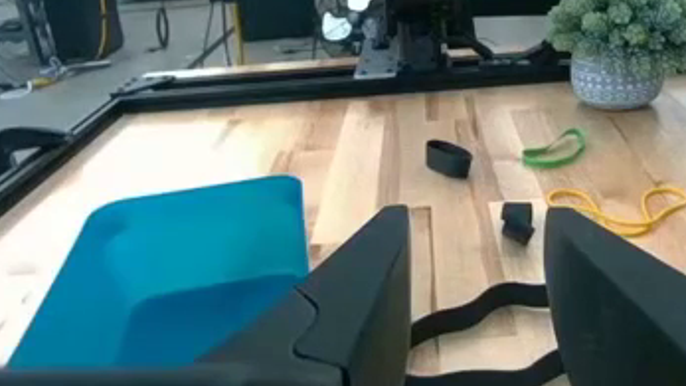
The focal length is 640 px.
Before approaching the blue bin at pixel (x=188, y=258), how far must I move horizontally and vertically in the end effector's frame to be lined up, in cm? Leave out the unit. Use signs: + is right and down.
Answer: -13.9, 13.5
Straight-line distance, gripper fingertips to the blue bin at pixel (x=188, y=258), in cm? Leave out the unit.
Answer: 28.5
